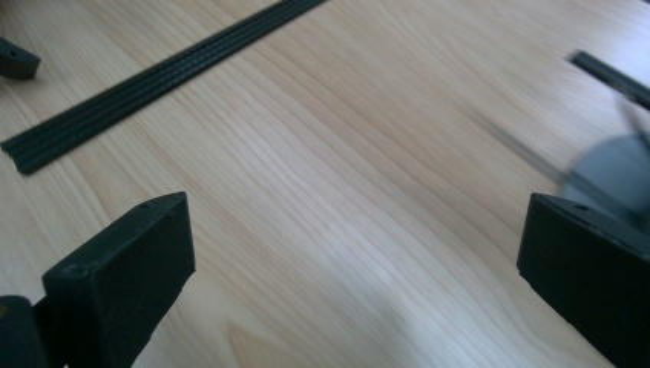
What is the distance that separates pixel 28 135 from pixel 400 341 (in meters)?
0.23

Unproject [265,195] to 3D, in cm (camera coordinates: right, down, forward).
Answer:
(-3.1, 0.6, 17.7)

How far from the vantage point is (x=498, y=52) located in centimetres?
23.6

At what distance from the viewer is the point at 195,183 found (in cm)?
17.9

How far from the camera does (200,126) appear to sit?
7.73 inches

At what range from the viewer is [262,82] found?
0.21m

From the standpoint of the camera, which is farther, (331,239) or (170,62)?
(170,62)

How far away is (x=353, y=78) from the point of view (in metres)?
0.22

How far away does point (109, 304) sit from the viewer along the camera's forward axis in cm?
5.7

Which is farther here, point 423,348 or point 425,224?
point 425,224

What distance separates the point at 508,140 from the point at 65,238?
24.8 centimetres

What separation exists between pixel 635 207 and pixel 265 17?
10.07 inches

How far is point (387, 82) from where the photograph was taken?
0.718 feet

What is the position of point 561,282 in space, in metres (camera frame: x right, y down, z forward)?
(0.055, 0.023, 0.077)

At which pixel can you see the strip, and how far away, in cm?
(154,85), 20.5 cm

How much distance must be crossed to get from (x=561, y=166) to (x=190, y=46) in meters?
0.24

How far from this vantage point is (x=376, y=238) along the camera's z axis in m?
0.17

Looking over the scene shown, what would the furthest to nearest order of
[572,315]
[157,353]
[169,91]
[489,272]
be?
1. [169,91]
2. [489,272]
3. [157,353]
4. [572,315]
